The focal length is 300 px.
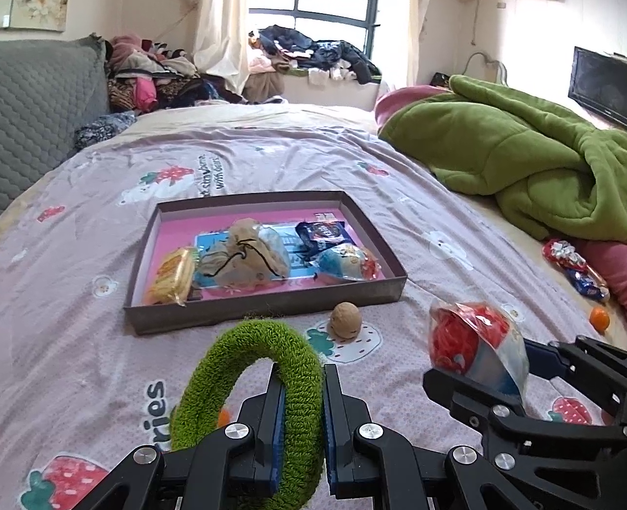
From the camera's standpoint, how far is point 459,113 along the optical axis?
0.66m

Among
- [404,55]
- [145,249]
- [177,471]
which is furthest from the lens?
[404,55]

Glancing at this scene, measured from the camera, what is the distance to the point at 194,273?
0.34 m

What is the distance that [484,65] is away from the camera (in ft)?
8.43

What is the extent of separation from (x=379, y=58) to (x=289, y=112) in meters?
2.34

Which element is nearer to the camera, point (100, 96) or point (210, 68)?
point (100, 96)

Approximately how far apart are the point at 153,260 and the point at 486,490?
0.40m

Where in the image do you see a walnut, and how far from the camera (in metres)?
[345, 320], 0.271 metres

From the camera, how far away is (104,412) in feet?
0.59

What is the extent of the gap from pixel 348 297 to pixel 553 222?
53.4 centimetres

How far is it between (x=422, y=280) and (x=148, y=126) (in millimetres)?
1251

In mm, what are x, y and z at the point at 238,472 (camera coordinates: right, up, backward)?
(-19, -55, -61)

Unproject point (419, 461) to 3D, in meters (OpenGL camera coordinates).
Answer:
(0.029, -0.054, -0.064)

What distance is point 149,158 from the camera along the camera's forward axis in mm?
652

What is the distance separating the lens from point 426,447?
184 millimetres

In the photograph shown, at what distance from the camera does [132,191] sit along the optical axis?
506 millimetres

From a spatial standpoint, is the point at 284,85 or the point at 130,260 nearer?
the point at 130,260

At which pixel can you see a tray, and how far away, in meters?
[263,307], 0.288 meters

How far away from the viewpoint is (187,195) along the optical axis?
501mm

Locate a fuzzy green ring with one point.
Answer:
(302, 415)
